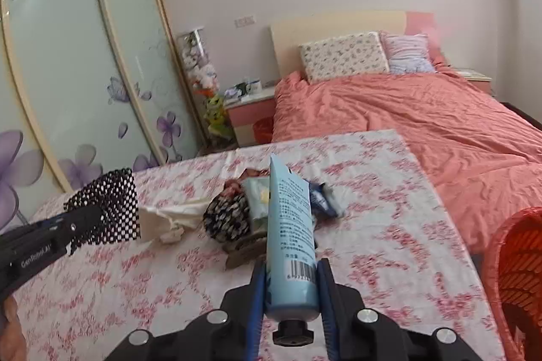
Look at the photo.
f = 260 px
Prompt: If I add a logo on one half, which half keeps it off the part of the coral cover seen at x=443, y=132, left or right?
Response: left

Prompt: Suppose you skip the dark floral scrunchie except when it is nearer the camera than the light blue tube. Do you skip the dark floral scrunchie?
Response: yes

